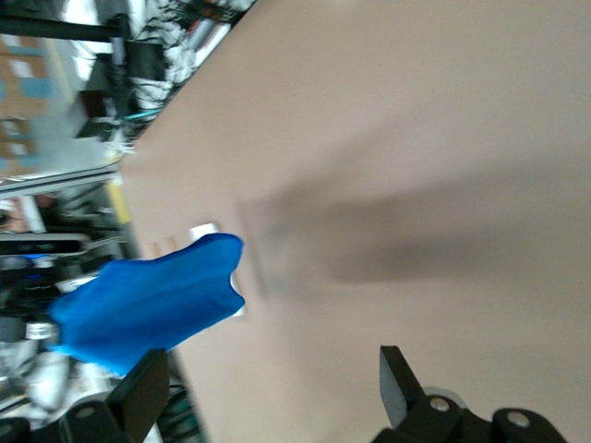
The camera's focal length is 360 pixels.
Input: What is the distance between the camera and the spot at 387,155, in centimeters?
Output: Maybe 47.3 centimeters.
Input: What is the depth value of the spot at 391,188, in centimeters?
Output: Its depth is about 48.4 centimeters.
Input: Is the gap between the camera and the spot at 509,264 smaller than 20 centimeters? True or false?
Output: false
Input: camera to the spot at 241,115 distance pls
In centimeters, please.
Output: About 67.6 centimeters from the camera.
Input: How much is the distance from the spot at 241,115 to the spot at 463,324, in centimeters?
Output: About 51.1 centimeters.
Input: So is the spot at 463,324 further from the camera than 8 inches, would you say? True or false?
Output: true
